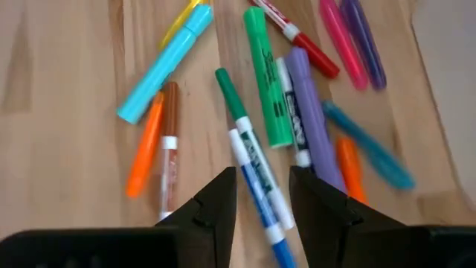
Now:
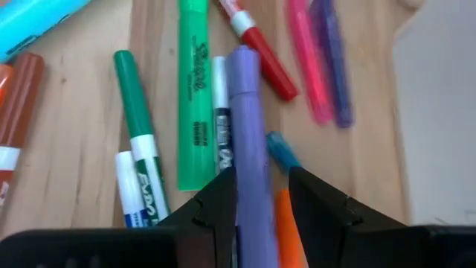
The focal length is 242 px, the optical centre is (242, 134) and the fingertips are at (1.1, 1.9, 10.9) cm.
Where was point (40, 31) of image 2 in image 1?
[173, 68]
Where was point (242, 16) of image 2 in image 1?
[290, 26]
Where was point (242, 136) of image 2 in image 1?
[305, 106]
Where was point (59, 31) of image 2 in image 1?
[180, 65]
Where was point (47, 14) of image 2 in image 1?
[175, 57]
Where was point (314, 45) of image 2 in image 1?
[346, 30]
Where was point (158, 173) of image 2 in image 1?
[255, 138]
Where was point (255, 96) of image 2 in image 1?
[309, 79]
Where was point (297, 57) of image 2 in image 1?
[335, 44]
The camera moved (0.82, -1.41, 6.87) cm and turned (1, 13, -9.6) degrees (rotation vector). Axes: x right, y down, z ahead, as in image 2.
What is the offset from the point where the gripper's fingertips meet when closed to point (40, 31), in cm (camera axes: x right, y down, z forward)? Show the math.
Same point in image 1: (173, 68)
Lens distortion: small
Without the rotation = (173, 68) rotated by (-1, -13, 9.6) degrees = (123, 50)
Shift in x = 123 - 40 = 83 px
Pixels from centre = 123 - 242 = -119 px
Depth = (focal length * move right - pixels from centre * move ahead) / shift = (242 * 0.82 - (-119) * 6.87) / 83 = (198.44 - (-817.53)) / 83 = 1015.97 / 83 = 12.2 cm
Right of the camera = (x - centre x) * depth / focal length = (40 - 242) * 12.2 / 242 = -10.2 cm
Down from the camera = (y - centre y) * depth / focal length = (31 - 134) * 12.2 / 242 = -5.2 cm
From the fingertips = (right, down, depth) - fingertips = (-10.2, -5.2, 12.2) - (1.1, 1.9, 10.9) = (-11.3, -7.1, 1.3) cm
Between the fingers? no
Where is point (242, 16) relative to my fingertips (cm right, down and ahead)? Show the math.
Same point in image 1: (290, 26)
Lens distortion: small
Without the rotation = (290, 26) rotated by (-1, -13, 9.6) degrees = (251, 38)
Shift in y = 38 - 16 = 22 px
Pixels from centre = 38 - 134 = -96 px
Depth = (focal length * move down - pixels from centre * move ahead) / shift = (242 * (-1.41) - (-96) * 6.87) / 22 = (-341.22 - (-659.52)) / 22 = 318.3 / 22 = 14.5 cm
Right of the camera = (x - centre x) * depth / focal length = (242 - 242) * 14.5 / 242 = 0.0 cm
Down from the camera = (y - centre y) * depth / focal length = (16 - 134) * 14.5 / 242 = -7.1 cm
From the fingertips = (right, down, depth) - fingertips = (0.0, -7.1, 14.5) - (1.1, 1.9, 10.9) = (-1.1, -9.0, 3.6) cm
Between the fingers? no
